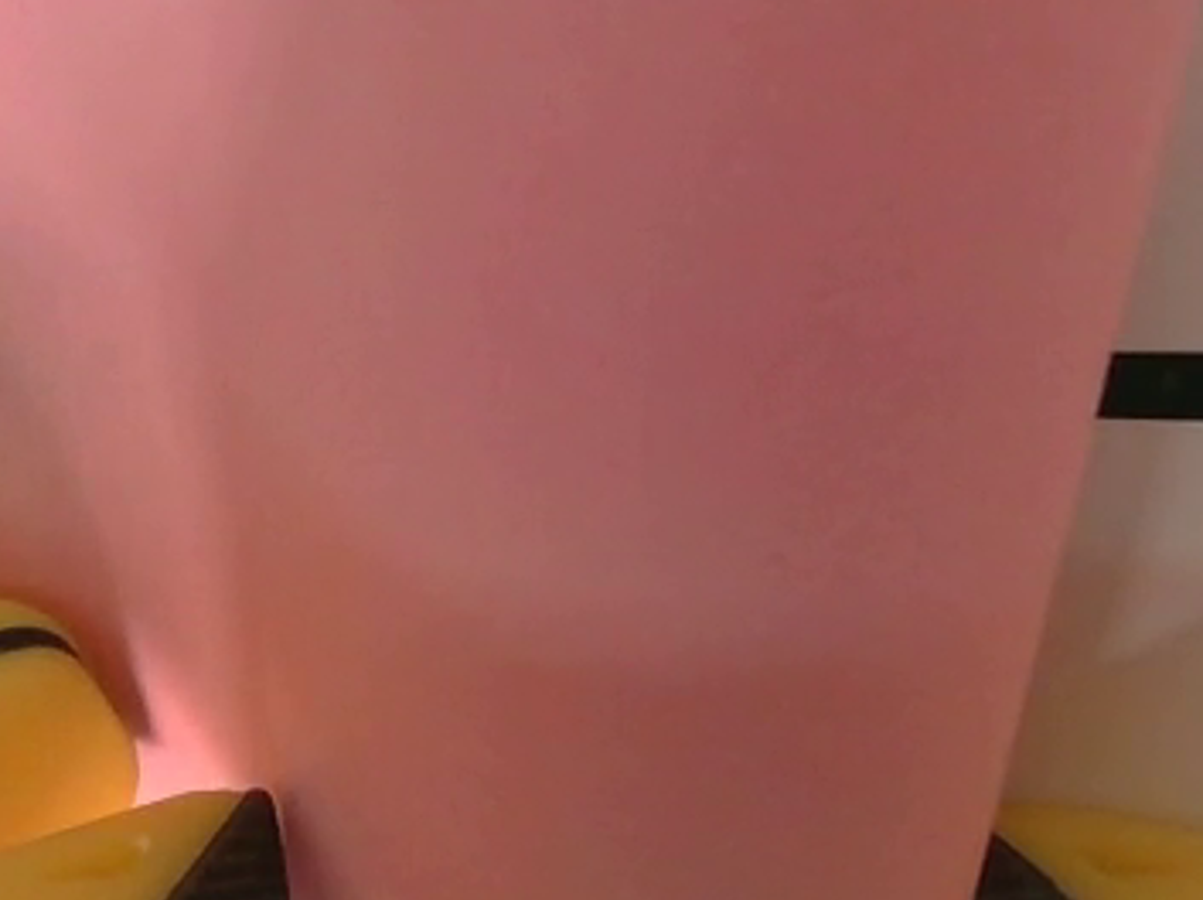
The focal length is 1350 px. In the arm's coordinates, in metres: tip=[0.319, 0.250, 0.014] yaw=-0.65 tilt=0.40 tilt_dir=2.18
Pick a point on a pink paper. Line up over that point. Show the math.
Pink paper: at (543, 18)
Spot straight below the gripper: (614, 852)
Offset right in the picture ≈ 0.001 m
Offset up in the picture ≈ 0.057 m
Picture right, in the arm's axes = (cos(yaw), sin(yaw)) = (cos(-0.65), sin(-0.65)) = (0.796, -0.605)
Picture up, in the arm's axes = (-sin(yaw), cos(yaw)) = (0.605, 0.796)
Move = offset right × picture right + offset up × picture up = 0.001 × (0.796, -0.605) + 0.057 × (0.605, 0.796) = (0.035, 0.045) m
New position = tip + move = (0.319, 0.250) + (0.035, 0.045) = (0.354, 0.295) m
Distance to move = √(0.035² + 0.045²) = 0.057 m
Lined up already (within 0.02 m)? 0.057 ≥ 0.02, so no
